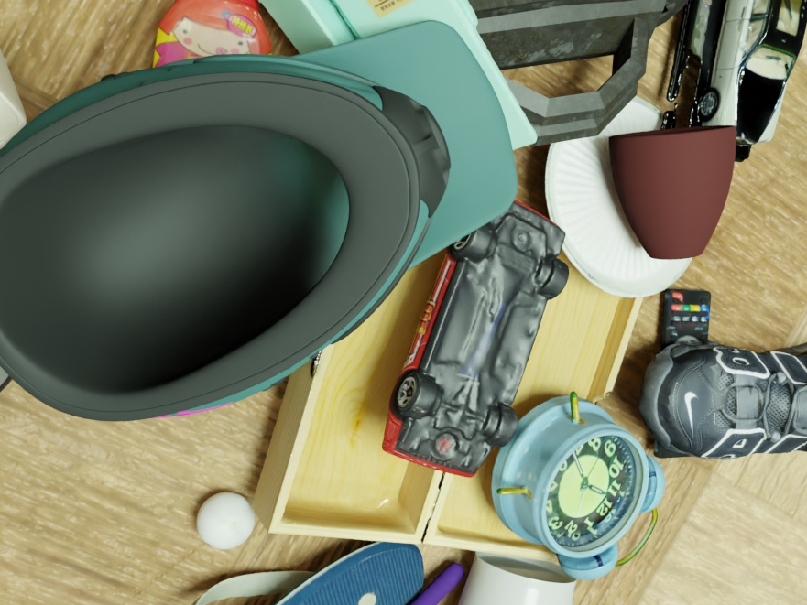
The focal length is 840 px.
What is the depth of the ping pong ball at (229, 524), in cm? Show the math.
Edge pixels: (195, 520), (255, 520)
Actual size across the view ≈ 4.3 cm
Size in the image = 255 - 195 = 60 px
Depth = focal length × actual size / size in the image = 840 × 4.3 / 60 = 60.2 cm
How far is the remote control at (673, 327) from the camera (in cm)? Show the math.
Edge pixels: (687, 289), (673, 456)
Actual size across the view ≈ 14.0 cm
Size in the image = √((687 - 673)² + (456 - 289)²) = 168 px
Depth = focal length × actual size / size in the image = 840 × 14.0 / 168 = 70.0 cm
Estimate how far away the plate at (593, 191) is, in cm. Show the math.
Edge pixels: (620, 111), (655, 294)
Actual size across the view ≈ 14.2 cm
Size in the image = √((655 - 620)² + (294 - 111)²) = 186 px
Depth = focal length × actual size / size in the image = 840 × 14.2 / 186 = 64.1 cm
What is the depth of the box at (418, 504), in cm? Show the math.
Edge pixels: (261, 522), (641, 299)
Actual size across the view ≈ 32.8 cm
Size in the image = √((641 - 261)² + (522 - 299)²) = 441 px
Depth = focal length × actual size / size in the image = 840 × 32.8 / 441 = 62.5 cm
